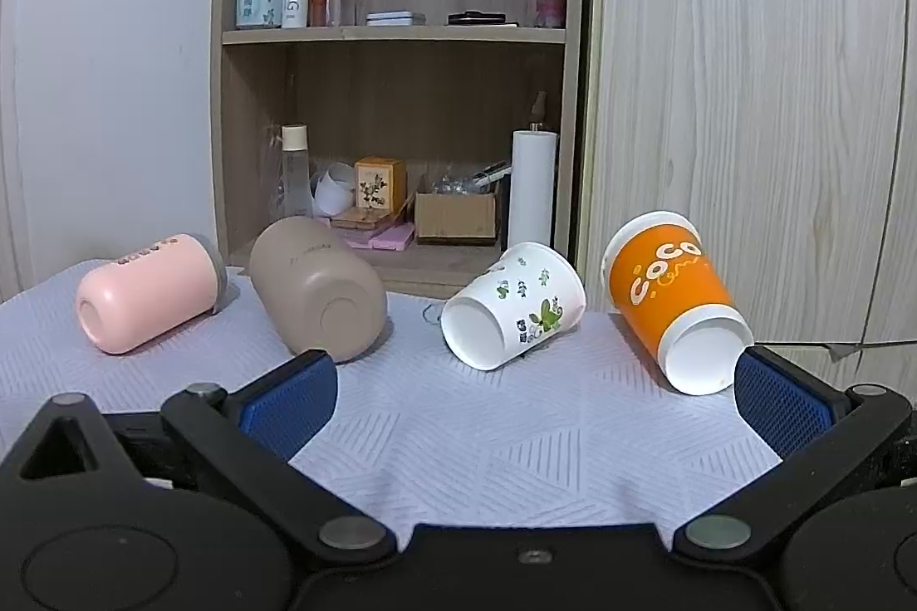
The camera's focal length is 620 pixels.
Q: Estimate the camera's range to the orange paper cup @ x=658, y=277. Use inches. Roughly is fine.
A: 16 in.
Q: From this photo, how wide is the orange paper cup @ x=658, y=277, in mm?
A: 66 mm.
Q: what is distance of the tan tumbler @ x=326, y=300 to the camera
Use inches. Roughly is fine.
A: 14 in.
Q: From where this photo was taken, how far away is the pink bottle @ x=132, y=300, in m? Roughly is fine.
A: 0.34 m.
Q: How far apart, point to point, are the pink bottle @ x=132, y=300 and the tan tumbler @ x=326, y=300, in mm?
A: 137 mm.
